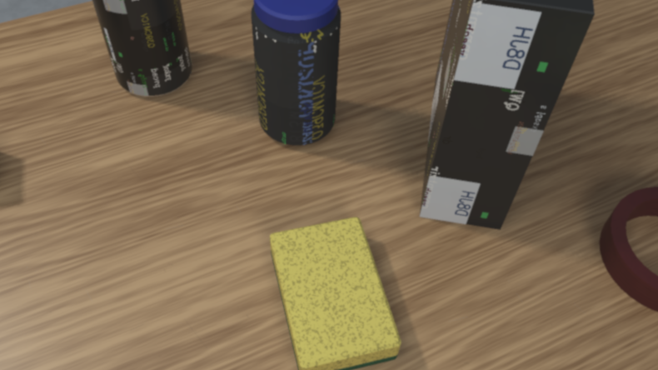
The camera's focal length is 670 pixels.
Query: From where the camera sits, does the jar near (x=296, y=56) lie nearer than the box near (x=498, y=88)? Reply YES or NO.
Result: NO
Query: From where the camera sits, does the surface at (x=120, y=50) lie nearer than the surface at (x=378, y=345)? Reply YES or NO.
Result: NO
Query: From where the camera sits, does the surface at (x=633, y=137) lie nearer than the sponge near (x=333, y=298)? Reply YES or NO.
Result: NO
Query: From where the camera sits, does the surface at (x=307, y=347) lie nearer than the surface at (x=474, y=30)? Reply YES or NO.
Result: NO
Query: From where the camera sits, does the surface at (x=541, y=192) lie nearer than the surface at (x=218, y=359)? Reply YES or NO.
Result: NO
Query: What is the true 3D distance from the sponge near (x=333, y=298) to the box near (x=498, y=88)? Measure in cm. Round it. Tell me briefly.
Result: The estimated distance from the box near (x=498, y=88) to the sponge near (x=333, y=298) is 17 cm.
